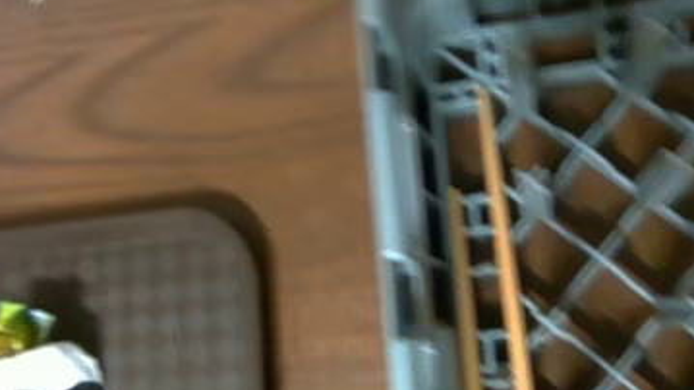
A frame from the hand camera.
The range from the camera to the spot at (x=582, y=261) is 11.8 inches.
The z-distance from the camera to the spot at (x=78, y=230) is 15.5 inches.
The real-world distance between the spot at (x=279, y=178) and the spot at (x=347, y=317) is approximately 3.5 inches.
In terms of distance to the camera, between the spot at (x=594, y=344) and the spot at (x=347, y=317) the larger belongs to the spot at (x=347, y=317).
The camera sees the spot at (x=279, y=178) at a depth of 14.3 inches.
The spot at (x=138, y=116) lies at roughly 15.8 inches from the camera.
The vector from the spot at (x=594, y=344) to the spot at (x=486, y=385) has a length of 2.2 inches.
